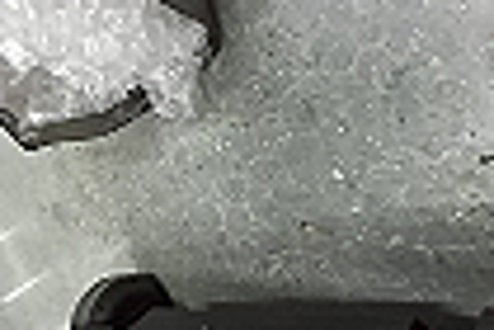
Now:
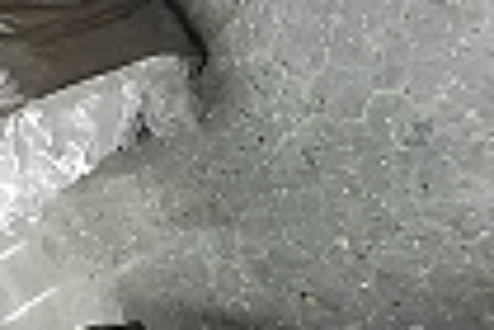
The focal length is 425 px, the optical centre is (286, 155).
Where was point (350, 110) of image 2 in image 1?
[341, 64]
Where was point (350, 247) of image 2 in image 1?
[343, 177]
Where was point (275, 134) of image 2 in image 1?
[280, 88]
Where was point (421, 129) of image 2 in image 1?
[397, 75]
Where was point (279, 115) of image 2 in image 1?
[283, 72]
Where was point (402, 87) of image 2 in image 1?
[382, 42]
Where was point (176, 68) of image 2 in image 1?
[196, 34]
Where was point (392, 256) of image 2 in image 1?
[377, 181]
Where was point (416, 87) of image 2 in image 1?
[394, 41]
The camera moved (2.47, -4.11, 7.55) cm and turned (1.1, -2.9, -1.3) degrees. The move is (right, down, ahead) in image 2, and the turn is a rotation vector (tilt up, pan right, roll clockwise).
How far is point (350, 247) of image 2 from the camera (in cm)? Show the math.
In image 1: (343, 177)
Lens distortion: small
Without the rotation = (343, 177) rotated by (-1.1, 2.9, 1.3) degrees = (365, 187)
Disparity in y = 187 − 247 = -60 px
Pixels from centre = 187 − 155 = 32 px
Depth = (focal length × move down − pixels from centre × move ahead) / disparity = (425 × (-4.11) − 32 × 7.55) / (-60) = (-1746.75 − 241.6) / (-60) = -1988.35 / (-60) = 33.1 cm
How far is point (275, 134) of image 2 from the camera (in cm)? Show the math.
In image 1: (280, 88)
Lens distortion: small
Without the rotation = (280, 88) rotated by (-1.1, 2.9, 1.3) degrees = (303, 96)
Disparity in y = 96 − 134 = -38 px
Pixels from centre = 96 − 155 = -59 px
Depth = (focal length × move down − pixels from centre × move ahead) / disparity = (425 × (-4.11) − (-59) × 7.55) / (-38) = (-1746.75 − (-445.45)) / (-38) = -1301.3 / (-38) = 34.2 cm
